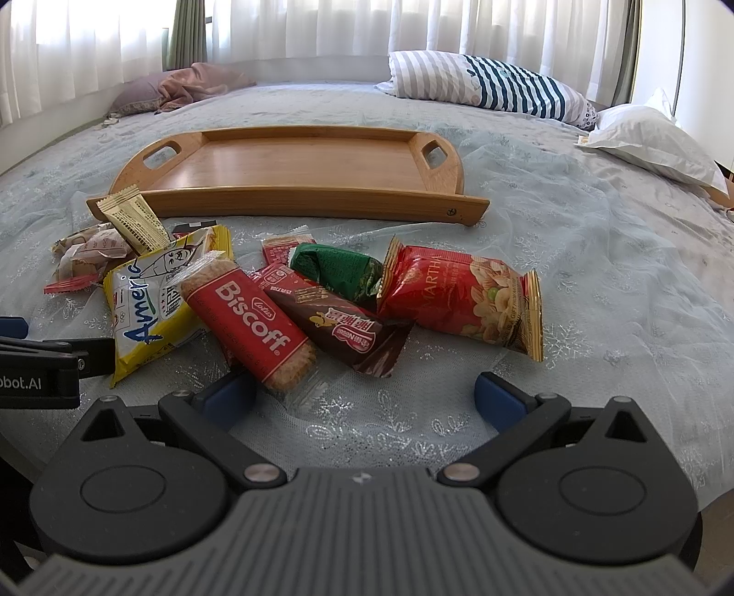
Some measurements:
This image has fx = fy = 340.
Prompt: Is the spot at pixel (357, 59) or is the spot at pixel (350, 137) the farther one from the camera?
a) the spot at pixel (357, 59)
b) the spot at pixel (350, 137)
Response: a) the spot at pixel (357, 59)

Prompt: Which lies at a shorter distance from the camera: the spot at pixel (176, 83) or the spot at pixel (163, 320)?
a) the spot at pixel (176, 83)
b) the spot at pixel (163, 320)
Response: b) the spot at pixel (163, 320)

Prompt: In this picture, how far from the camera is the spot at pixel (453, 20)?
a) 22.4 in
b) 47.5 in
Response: b) 47.5 in

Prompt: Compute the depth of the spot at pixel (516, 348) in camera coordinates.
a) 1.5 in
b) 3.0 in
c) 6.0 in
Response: c) 6.0 in

